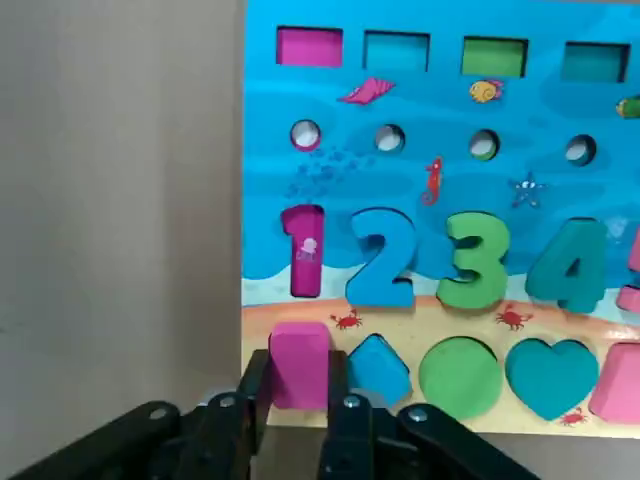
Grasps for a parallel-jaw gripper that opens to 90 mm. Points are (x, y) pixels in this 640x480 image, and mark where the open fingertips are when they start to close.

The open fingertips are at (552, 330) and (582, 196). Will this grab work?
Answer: Yes

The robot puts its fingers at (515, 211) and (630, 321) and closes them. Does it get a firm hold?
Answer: No

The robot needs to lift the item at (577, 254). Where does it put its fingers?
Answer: [[572, 183], [575, 347]]

